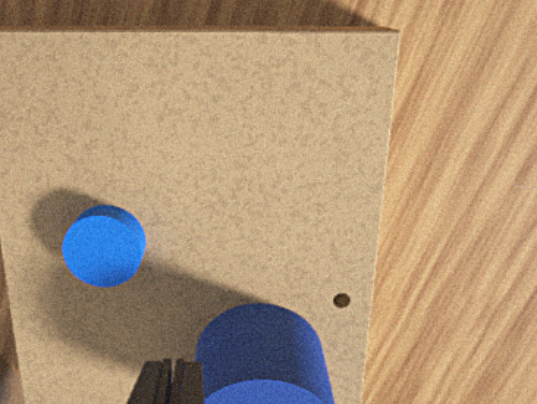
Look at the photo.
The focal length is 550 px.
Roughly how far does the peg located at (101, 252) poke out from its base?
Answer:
0.8 centimetres
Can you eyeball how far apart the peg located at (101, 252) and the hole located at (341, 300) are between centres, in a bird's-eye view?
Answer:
7.1 centimetres
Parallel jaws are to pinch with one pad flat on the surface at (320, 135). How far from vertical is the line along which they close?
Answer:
0°
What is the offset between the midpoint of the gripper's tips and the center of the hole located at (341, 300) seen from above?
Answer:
4.5 centimetres
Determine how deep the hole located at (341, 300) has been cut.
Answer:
0.7 centimetres
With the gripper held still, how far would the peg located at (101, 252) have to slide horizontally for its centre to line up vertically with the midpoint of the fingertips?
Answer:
2.6 centimetres
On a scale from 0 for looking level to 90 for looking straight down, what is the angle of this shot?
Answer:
69°
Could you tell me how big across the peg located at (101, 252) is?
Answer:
2.2 centimetres
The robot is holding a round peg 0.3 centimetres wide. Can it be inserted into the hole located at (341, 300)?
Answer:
Yes
